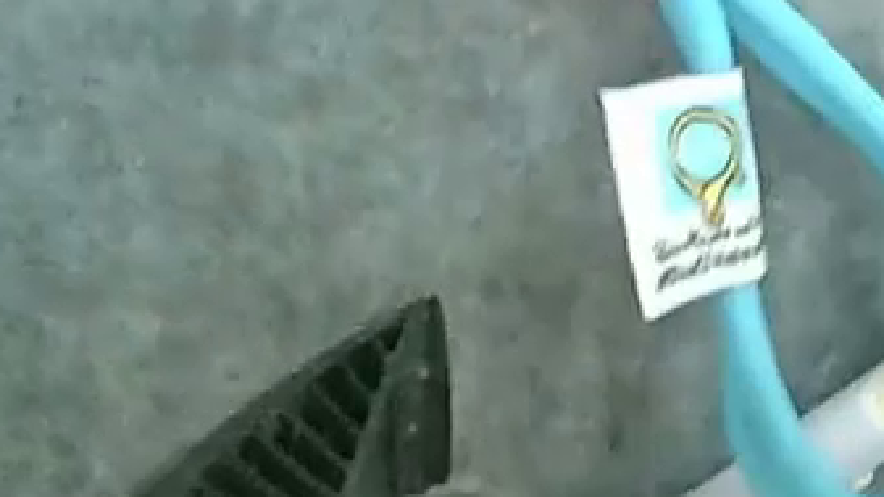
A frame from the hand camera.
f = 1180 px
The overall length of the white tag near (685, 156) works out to 29 millimeters.
